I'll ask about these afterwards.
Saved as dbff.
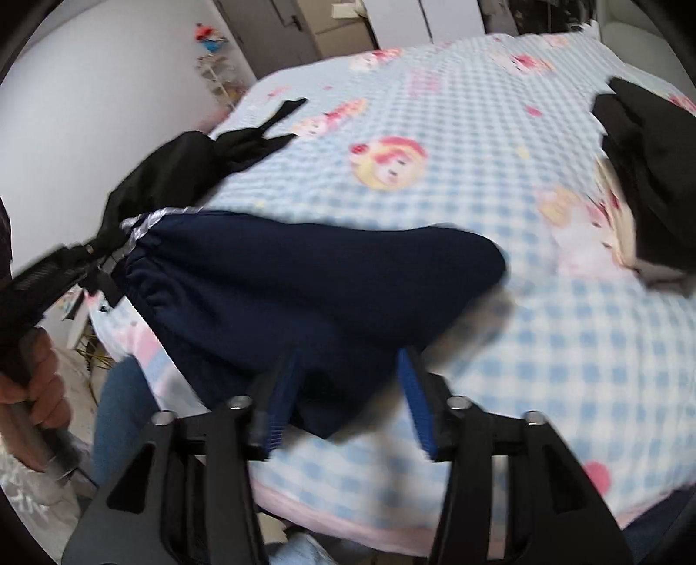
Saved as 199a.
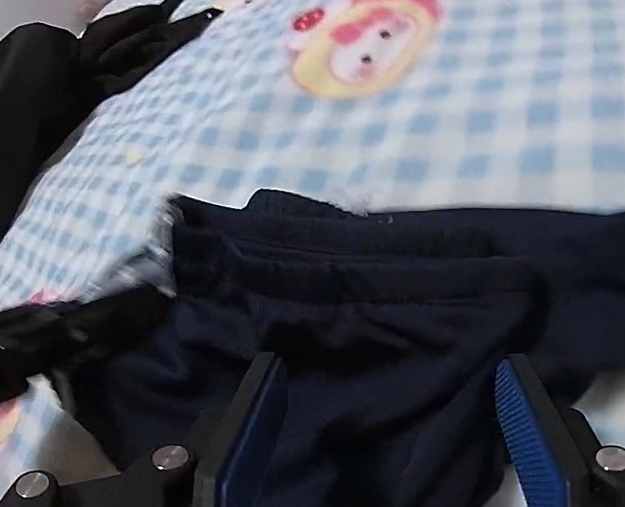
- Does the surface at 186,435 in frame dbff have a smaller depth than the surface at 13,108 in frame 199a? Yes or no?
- yes
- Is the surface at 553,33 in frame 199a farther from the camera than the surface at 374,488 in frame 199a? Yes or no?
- yes
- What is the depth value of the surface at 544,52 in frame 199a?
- 22.2 cm
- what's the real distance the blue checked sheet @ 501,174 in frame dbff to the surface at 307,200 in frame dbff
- 25.3 cm
